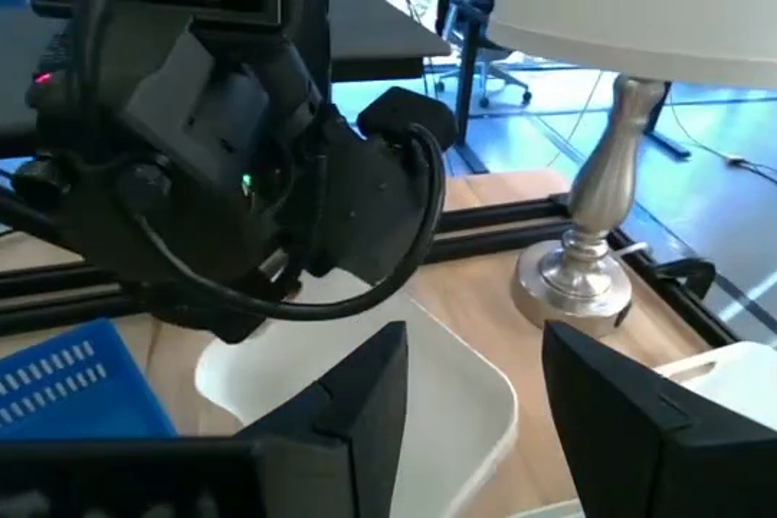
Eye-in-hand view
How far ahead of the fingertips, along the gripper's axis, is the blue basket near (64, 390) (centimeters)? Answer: About 21.5 centimeters.
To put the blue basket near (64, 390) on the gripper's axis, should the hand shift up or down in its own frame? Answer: Down.
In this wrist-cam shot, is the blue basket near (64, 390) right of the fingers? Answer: No.
